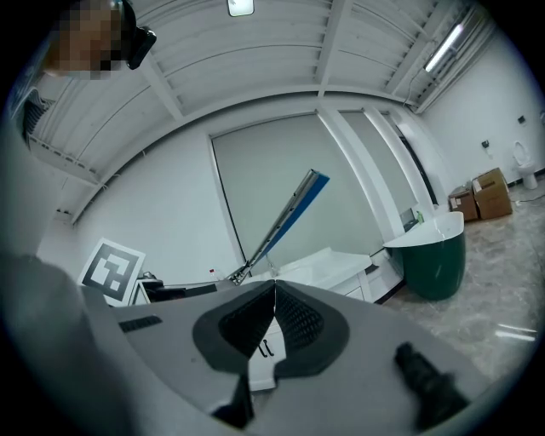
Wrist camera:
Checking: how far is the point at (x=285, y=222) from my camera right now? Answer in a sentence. The point at (x=285, y=222) appears at a camera distance of 0.4 feet.
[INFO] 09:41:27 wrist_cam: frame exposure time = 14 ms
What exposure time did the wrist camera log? 14 ms
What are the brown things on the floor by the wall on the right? They are cardboard boxes.
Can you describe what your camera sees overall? The view is a wide fisheye shot of an indoor space, with gripper fingers at the bottom centre and a long blue and grey object angled upward beyond them. A dark green container with a white covering stands to the right, with brown boxes further back. A black and white square marker is on the left, and part of a person with a pixelated face is at the upper left.
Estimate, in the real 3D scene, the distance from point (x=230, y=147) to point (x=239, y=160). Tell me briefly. Between point (x=230, y=147) and point (x=239, y=160), the distance is 0.8 feet.
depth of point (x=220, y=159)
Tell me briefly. The z-distance from the camera to point (x=220, y=159) is 4.6 feet.
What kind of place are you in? You are in a large indoor room with pale walls and a white beamed ceiling.
